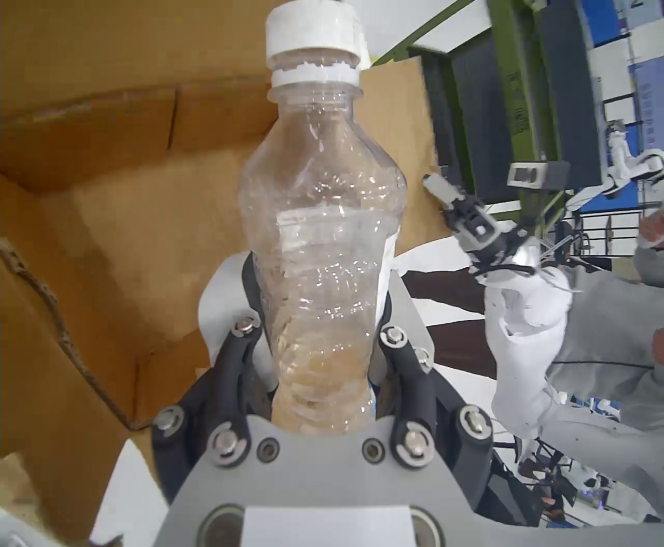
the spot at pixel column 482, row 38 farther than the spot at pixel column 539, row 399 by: 39.4 cm
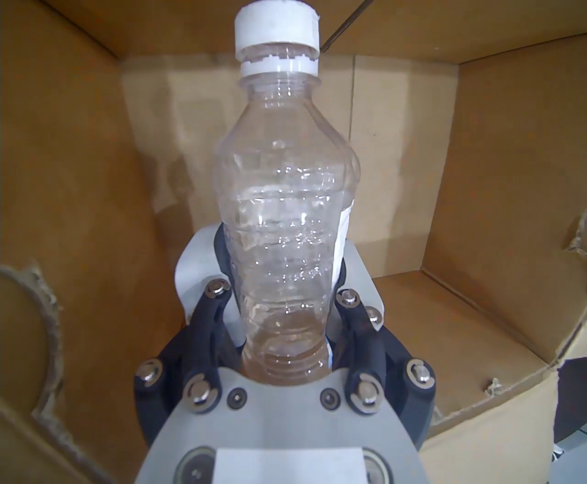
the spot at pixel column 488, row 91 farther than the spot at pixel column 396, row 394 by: 12.6 cm
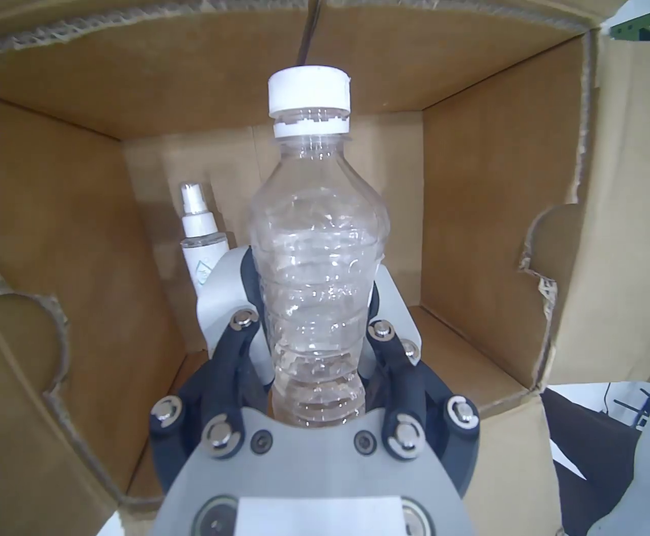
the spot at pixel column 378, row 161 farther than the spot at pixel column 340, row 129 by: 17.9 cm
